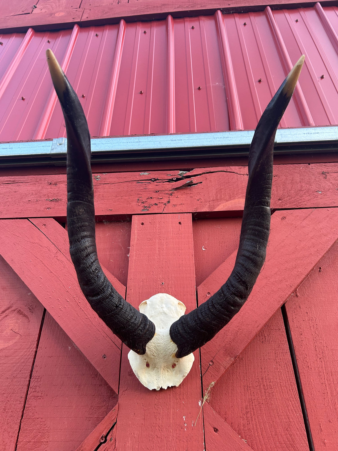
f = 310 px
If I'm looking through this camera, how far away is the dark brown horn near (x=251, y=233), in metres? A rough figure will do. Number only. 0.47
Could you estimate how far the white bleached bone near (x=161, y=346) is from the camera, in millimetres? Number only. 574
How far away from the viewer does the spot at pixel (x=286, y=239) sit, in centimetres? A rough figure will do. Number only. 79
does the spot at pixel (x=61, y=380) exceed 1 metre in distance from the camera no
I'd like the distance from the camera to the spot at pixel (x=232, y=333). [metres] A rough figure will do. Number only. 0.67
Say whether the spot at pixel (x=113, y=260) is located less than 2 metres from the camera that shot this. yes
